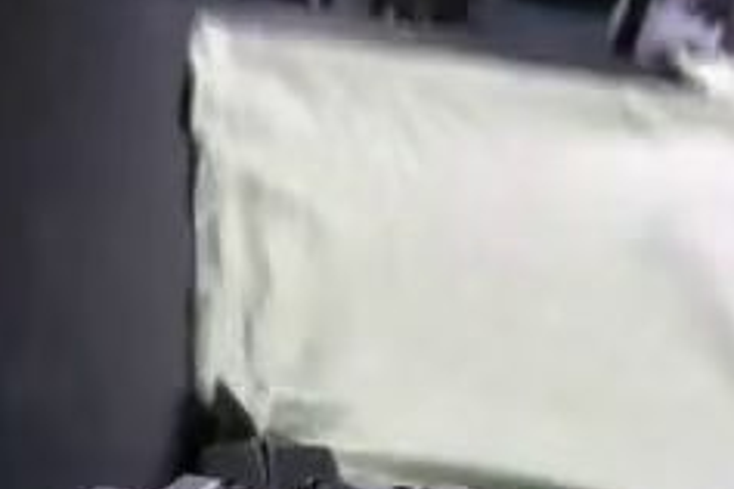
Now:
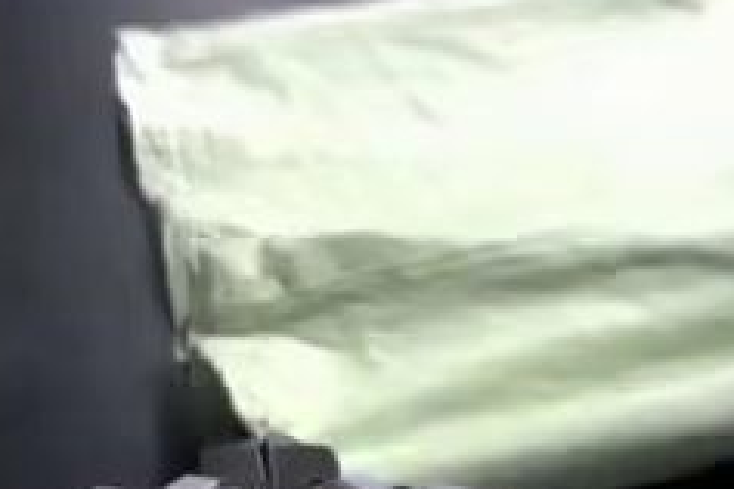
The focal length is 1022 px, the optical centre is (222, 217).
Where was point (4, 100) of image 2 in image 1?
[72, 125]
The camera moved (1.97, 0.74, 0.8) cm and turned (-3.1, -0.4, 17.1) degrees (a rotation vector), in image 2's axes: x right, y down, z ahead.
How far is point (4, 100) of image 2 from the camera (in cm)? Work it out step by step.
Match in image 1: (72, 125)
Lens distortion: small
Corrected for the turn = (72, 125) rotated by (3.1, 0.4, -17.1) degrees = (50, 117)
Shift in x = 50 − 4 = 46 px
Pixels from centre = 50 − 222 = -172 px
Depth = (focal length × move right − pixels from centre × move ahead) ÷ shift = (1022 × 1.97 − (-172) × 0.8) ÷ 46 = (2013.34 − (-137.6)) ÷ 46 = 2150.94 ÷ 46 = 46.8 cm
